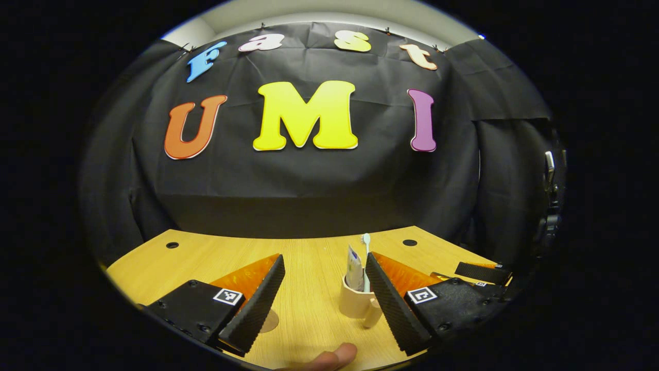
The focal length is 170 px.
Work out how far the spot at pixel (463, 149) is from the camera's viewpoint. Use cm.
48.3
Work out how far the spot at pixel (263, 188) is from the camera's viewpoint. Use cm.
48.3
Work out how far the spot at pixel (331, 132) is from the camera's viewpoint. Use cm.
50.4
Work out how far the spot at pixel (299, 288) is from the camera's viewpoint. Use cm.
27.8
